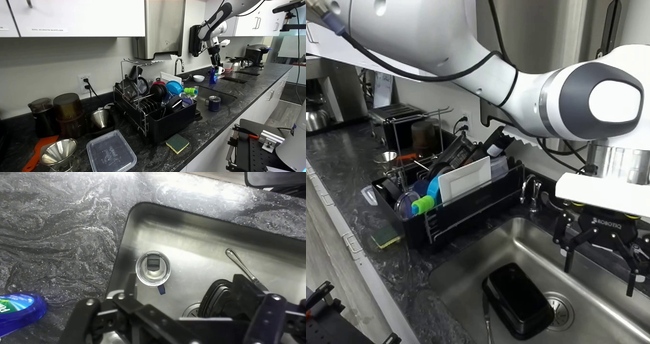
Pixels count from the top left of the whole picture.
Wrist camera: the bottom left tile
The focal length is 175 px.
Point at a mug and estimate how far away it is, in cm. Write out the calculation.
Position in the image: (153, 268)
Opposite edges: (140, 281), (165, 256)
Span in the image = sqrt((165 - 140)**2 + (281 - 256)**2) = 35 px
True span ~ 8.8 cm
Depth = focal length * true span / span in the image = 175 * 8.8 / 35 = 44.0 cm
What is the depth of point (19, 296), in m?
0.367
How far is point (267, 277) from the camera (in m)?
0.505
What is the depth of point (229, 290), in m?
0.477
